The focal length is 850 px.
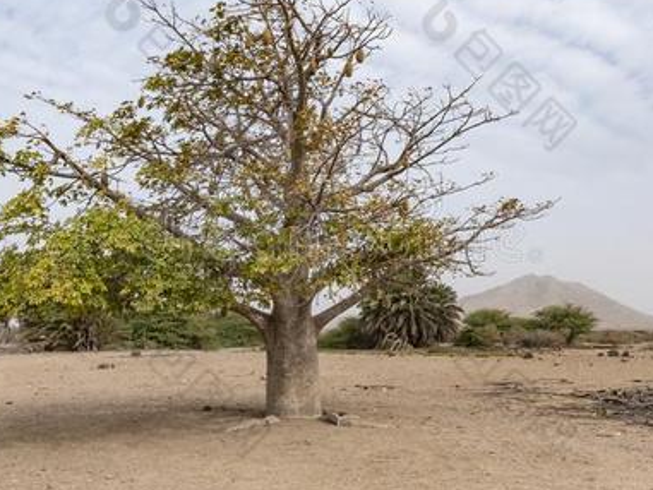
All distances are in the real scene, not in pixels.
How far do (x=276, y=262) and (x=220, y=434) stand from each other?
2.79m

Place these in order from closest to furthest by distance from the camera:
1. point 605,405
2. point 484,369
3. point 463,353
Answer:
point 605,405 → point 484,369 → point 463,353

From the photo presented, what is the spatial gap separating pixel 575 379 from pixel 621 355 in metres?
7.31

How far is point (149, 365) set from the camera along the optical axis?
20.9 metres

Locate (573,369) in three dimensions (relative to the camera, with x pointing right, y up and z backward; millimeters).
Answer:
(5634, -2832, -19367)

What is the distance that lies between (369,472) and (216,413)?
458 cm

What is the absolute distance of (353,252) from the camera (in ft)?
32.7

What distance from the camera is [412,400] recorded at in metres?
14.3

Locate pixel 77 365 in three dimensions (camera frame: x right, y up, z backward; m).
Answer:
(-6.01, -2.92, -20.63)

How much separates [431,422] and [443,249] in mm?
2520

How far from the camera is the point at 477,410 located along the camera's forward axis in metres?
12.9

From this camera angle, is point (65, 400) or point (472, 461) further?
point (65, 400)

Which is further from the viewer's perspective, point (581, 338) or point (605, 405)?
point (581, 338)

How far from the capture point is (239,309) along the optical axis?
998 centimetres

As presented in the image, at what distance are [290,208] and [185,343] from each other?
24.0 metres

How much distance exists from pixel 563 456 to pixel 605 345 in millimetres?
24048

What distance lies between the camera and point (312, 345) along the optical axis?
36.1ft

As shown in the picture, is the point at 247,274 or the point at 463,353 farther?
the point at 463,353

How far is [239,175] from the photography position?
393 inches

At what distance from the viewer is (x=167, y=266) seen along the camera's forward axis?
888 centimetres

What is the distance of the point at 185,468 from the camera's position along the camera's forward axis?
8549mm

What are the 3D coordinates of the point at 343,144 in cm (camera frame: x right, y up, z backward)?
(21, 124, -1044)

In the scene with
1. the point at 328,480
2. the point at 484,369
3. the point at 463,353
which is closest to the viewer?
the point at 328,480
